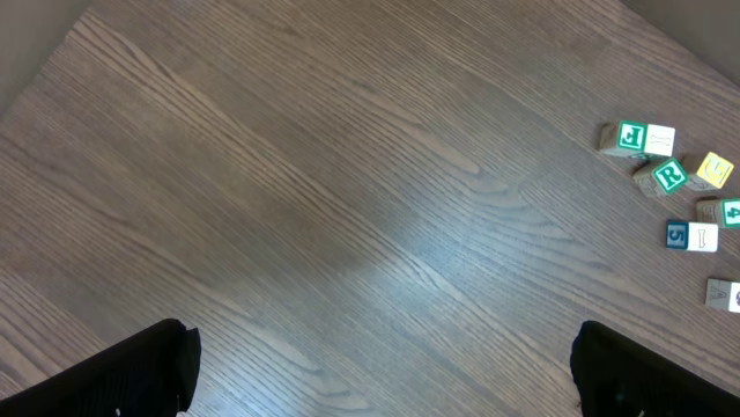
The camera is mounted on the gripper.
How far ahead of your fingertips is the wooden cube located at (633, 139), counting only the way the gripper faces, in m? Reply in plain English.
Measured along the approach axis, the fingertips are short of the wooden cube located at (633, 139) by 0.318 m.
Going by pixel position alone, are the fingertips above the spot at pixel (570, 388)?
Yes.
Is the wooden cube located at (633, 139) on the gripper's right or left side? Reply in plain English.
The lateral correction needed for the wooden cube located at (633, 139) is to the right.
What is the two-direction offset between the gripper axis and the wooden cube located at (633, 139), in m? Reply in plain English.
The in-plane displacement from the gripper axis to the wooden cube located at (633, 139) amounts to 0.277 m to the right and 0.035 m down.
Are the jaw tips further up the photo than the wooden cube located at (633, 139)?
No.
